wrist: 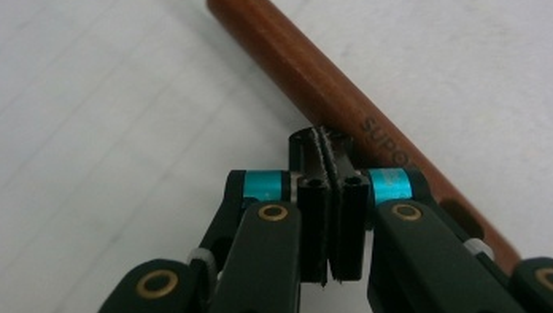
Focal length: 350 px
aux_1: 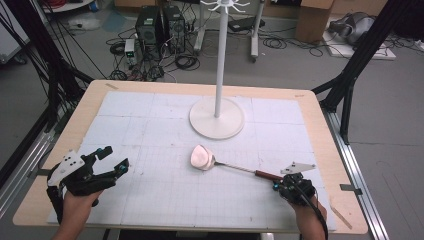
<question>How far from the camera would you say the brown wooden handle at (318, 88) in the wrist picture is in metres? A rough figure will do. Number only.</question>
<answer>0.11</answer>
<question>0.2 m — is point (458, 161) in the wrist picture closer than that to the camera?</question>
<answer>Yep.</answer>
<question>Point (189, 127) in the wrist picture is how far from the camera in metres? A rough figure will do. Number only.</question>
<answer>0.12</answer>
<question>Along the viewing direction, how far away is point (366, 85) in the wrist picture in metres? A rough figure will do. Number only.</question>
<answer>0.12</answer>
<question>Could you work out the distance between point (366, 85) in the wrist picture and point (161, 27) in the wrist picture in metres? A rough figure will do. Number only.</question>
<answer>0.08</answer>
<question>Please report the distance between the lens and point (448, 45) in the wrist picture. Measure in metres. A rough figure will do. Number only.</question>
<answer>0.13</answer>
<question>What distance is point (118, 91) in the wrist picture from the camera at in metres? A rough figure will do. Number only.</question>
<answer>0.12</answer>
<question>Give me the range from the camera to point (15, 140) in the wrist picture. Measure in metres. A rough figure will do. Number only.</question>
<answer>0.11</answer>
